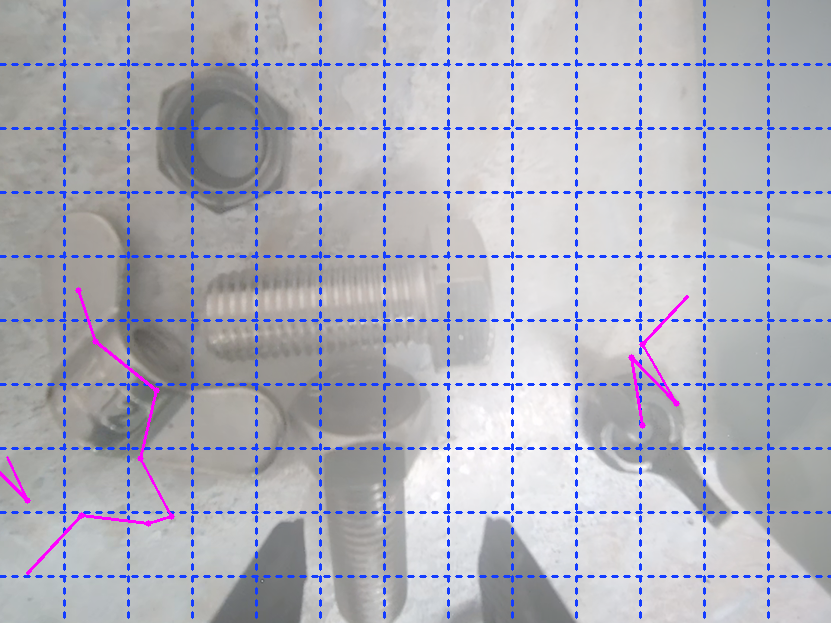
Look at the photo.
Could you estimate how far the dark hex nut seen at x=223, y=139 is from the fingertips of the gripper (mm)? 76
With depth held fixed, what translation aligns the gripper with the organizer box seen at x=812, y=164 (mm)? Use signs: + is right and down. (64, -64)
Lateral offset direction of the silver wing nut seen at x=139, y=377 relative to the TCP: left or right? left
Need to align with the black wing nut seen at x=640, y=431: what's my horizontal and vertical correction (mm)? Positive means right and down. (55, -5)
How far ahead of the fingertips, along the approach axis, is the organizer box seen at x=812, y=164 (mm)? 12
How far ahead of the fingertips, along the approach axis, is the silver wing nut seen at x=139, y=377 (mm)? 6
